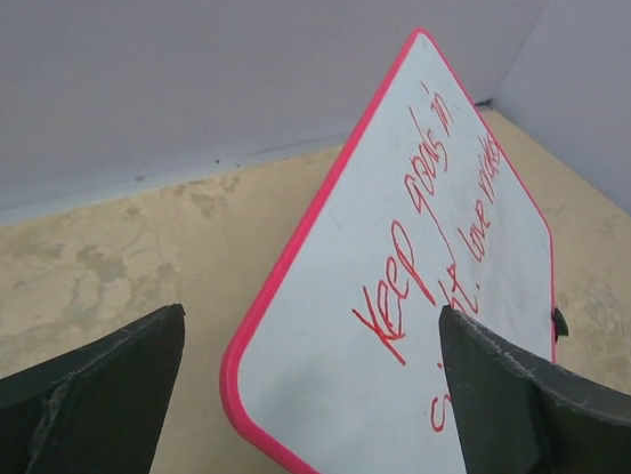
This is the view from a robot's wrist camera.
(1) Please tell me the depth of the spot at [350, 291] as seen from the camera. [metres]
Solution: 0.234 metres.
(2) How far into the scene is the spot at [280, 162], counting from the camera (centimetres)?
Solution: 55.9 centimetres.
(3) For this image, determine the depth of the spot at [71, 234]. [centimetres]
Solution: 41.9 centimetres.
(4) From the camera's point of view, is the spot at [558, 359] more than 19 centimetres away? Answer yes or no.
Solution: Yes.
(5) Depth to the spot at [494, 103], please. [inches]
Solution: 33.8 inches.
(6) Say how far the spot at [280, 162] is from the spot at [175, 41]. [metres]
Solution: 0.188 metres.
